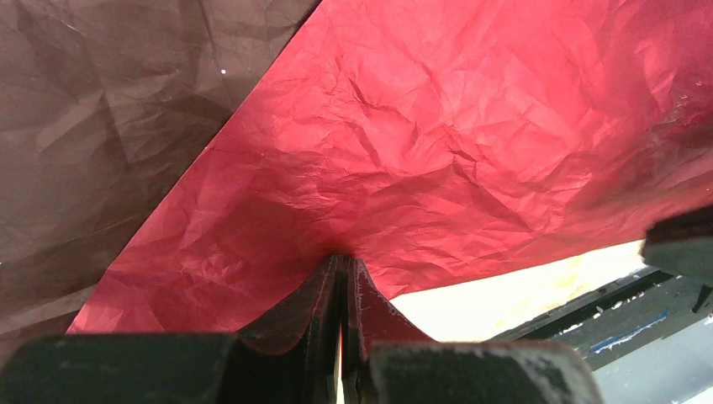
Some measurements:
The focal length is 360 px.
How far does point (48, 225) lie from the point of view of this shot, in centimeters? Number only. 9.6
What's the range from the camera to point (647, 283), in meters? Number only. 0.305
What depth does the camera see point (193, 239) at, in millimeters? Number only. 116
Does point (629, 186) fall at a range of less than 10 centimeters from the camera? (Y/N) N
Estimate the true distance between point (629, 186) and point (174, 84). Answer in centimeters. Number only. 20.4
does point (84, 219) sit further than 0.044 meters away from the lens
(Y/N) Y
